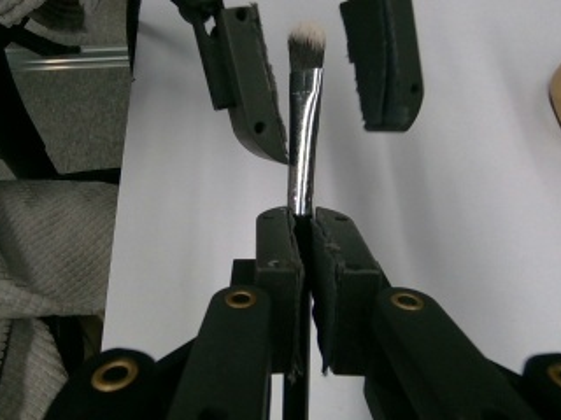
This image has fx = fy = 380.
Comparing how far the small makeup brush seen at (304, 132) and the point at (48, 200) are from the camera, the farther is the point at (48, 200).
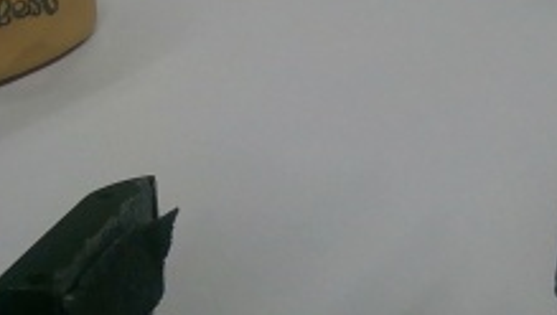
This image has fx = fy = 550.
Comparing how far the point at (372, 191) and the point at (194, 80) are from the camera, the farther is the point at (194, 80).
